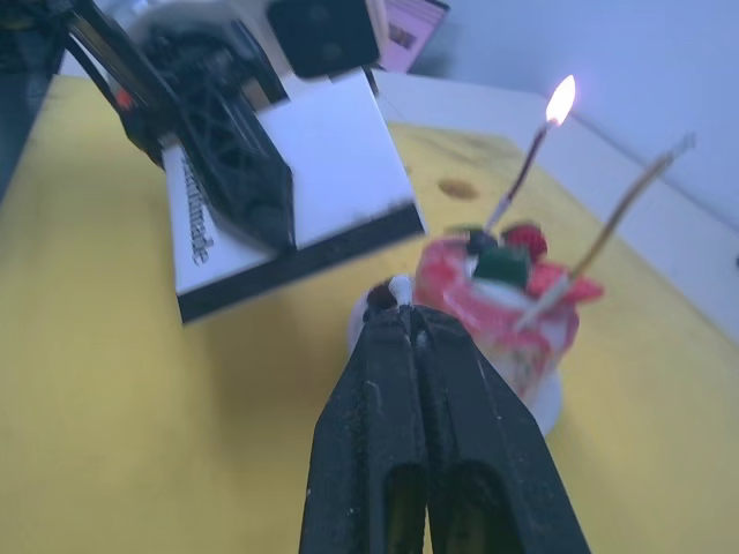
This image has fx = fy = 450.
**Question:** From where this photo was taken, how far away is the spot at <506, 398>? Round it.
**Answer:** 7 centimeters

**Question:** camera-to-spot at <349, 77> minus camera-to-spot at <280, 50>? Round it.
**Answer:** -3 centimeters

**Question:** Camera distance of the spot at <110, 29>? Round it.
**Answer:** 14 centimeters

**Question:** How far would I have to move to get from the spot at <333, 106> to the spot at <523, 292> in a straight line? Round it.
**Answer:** 11 centimeters

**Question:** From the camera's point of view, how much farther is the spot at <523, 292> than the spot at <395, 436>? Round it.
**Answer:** 14 centimeters

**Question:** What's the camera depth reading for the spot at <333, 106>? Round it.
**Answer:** 15 centimeters

